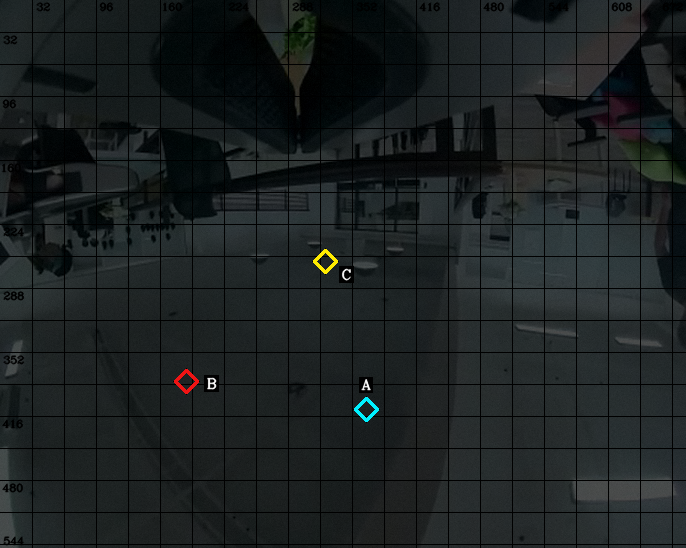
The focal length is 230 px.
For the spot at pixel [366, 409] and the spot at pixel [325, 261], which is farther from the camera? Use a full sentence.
Checking the spot at pixel [366, 409] against the spot at pixel [325, 261], the farther from the camera turns out to be the spot at pixel [325, 261].
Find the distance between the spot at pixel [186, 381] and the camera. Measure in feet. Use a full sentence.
The z-distance from the camera to the spot at pixel [186, 381] is 9.0 ft.
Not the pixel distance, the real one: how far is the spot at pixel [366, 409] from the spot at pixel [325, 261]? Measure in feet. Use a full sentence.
The estimated distance from the spot at pixel [325, 261] to the spot at pixel [366, 409] is 17.7 ft.
